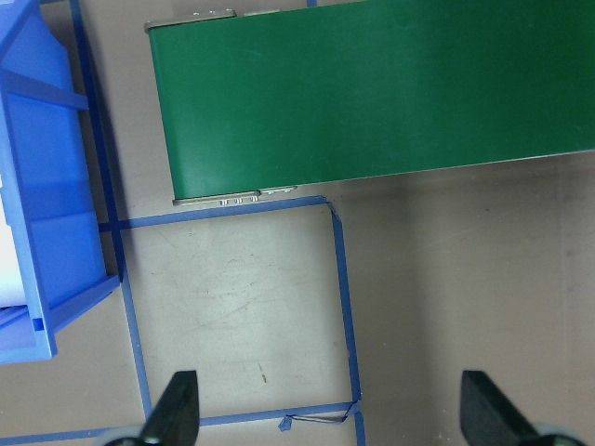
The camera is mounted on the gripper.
**Question:** Relative to where the hand is now, is the blue bin at (54, 279) left or right?
Options: left | right
**Answer:** left

**Question:** Robot, how far forward along the gripper's axis is the blue bin at (54, 279) from your fingertips?
Options: 20.8 cm | 10.2 cm
**Answer:** 20.8 cm

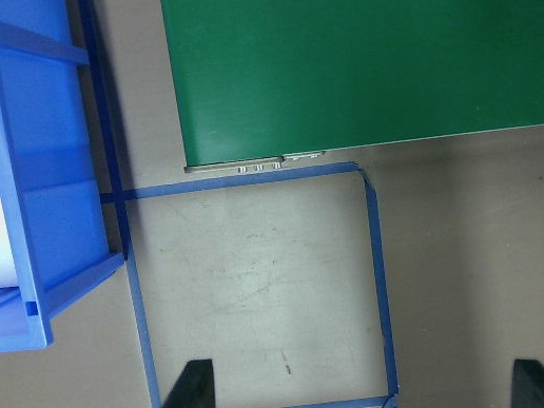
**Question:** Relative to where the hand is now, is the blue bin at (49, 250) left or right?
Options: right | left
**Answer:** left

**Question:** Robot, how far forward along the gripper's axis is the blue bin at (49, 250) from your fingertips?
Options: 10.2 cm | 43.0 cm | 21.0 cm
**Answer:** 21.0 cm

